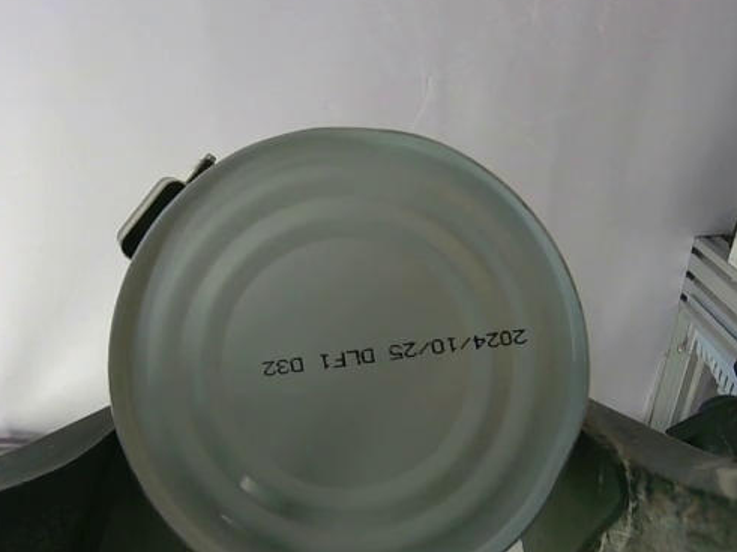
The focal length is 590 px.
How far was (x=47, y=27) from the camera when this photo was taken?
55.1 centimetres

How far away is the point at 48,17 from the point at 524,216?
1.996 ft

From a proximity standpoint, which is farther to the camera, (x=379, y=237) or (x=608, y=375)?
(x=608, y=375)

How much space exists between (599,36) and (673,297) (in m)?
0.328

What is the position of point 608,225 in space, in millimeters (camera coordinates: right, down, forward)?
(270, -56, 663)

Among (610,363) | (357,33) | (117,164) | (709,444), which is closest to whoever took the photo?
(709,444)

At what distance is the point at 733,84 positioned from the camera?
590 millimetres

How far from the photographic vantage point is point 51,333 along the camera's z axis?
0.718 metres

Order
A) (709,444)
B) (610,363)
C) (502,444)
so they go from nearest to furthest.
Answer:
(502,444) < (709,444) < (610,363)

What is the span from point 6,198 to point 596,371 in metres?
0.734

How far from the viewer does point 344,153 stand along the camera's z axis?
3.52 inches

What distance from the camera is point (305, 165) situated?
89 millimetres

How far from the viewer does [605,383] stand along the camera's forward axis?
771 millimetres

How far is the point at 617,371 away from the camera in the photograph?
76.2 cm

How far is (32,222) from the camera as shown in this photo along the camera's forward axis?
648mm

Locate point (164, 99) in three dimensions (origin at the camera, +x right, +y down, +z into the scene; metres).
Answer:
(-0.205, -0.177, 0.586)

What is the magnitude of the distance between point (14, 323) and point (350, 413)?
0.760 metres

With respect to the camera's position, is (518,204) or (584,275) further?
(584,275)

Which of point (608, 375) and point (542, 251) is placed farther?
point (608, 375)

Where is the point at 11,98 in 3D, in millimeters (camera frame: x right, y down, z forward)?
(-360, -179, 583)

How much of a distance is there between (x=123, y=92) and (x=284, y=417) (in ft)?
1.901

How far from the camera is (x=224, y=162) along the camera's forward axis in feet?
0.291
